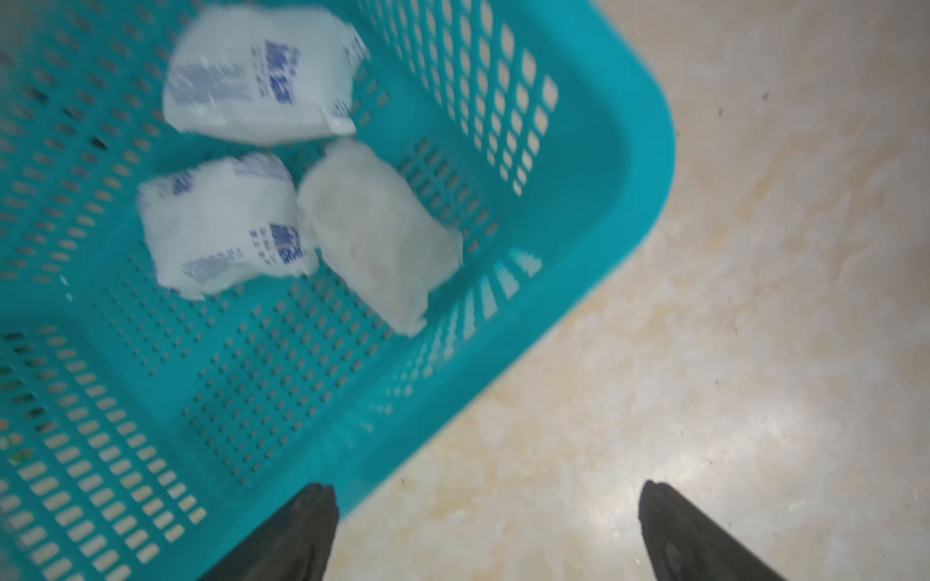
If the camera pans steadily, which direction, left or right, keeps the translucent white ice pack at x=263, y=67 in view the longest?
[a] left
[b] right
[a] left

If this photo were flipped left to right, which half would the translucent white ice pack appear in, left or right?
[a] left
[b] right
[b] right

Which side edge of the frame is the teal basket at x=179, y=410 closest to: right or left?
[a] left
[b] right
[a] left

